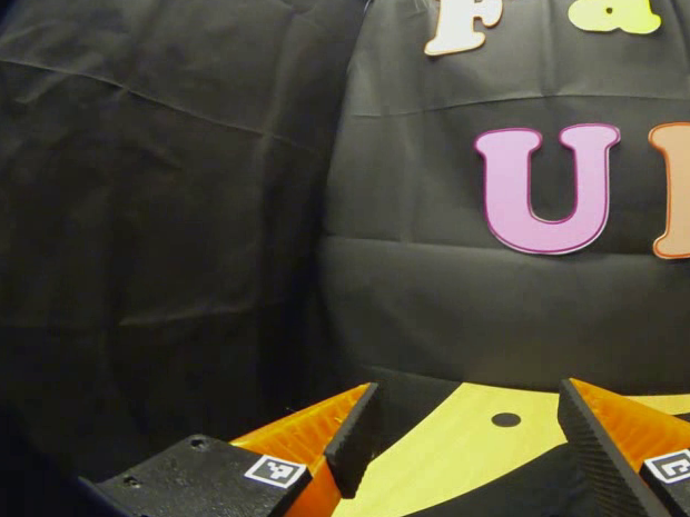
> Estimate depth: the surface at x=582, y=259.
545mm
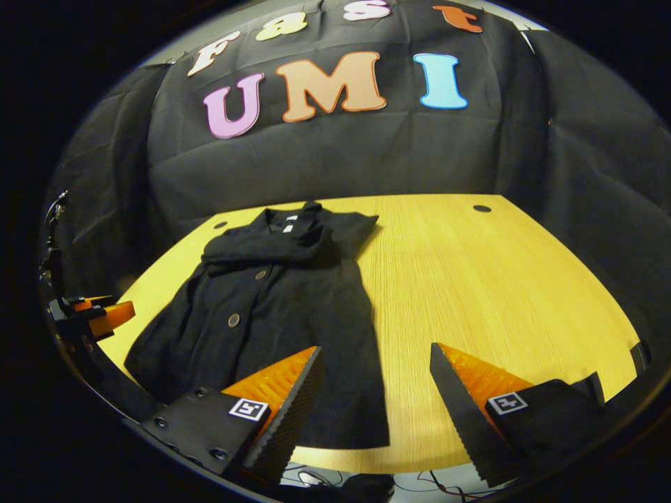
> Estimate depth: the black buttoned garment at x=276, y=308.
295mm
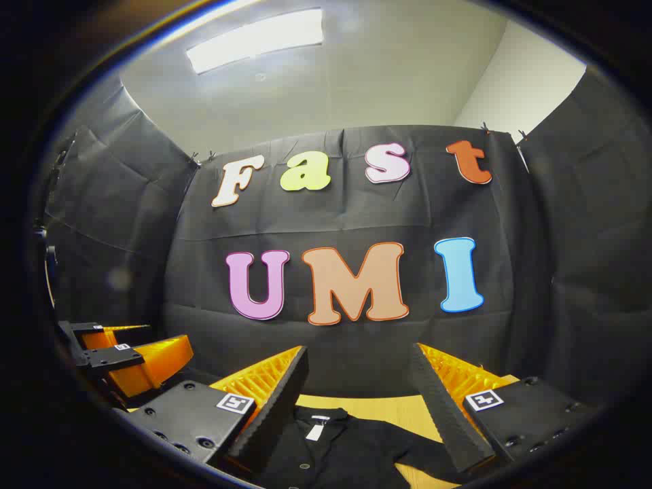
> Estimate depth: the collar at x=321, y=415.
472mm
